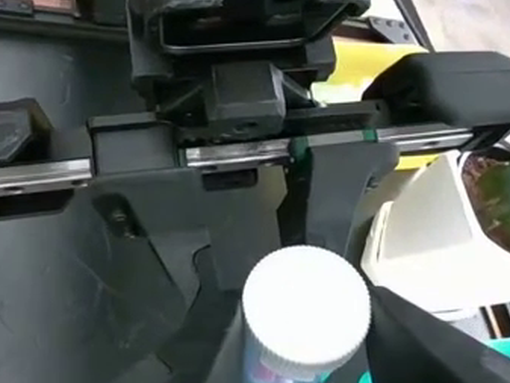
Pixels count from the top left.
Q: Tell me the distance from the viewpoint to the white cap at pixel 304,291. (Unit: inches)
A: 4.0
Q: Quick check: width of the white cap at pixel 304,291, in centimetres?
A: 2.6
